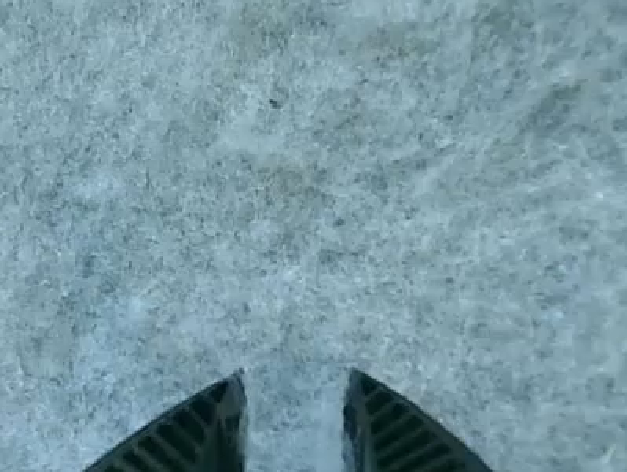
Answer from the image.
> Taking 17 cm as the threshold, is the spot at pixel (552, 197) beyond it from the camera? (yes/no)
no
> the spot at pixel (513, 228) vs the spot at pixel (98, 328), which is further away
spot at pixel (98, 328)
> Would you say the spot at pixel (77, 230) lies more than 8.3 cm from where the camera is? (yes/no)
yes
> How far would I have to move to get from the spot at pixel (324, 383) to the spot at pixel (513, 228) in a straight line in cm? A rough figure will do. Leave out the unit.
4
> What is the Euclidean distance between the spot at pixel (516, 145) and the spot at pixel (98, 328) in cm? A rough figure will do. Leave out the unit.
8
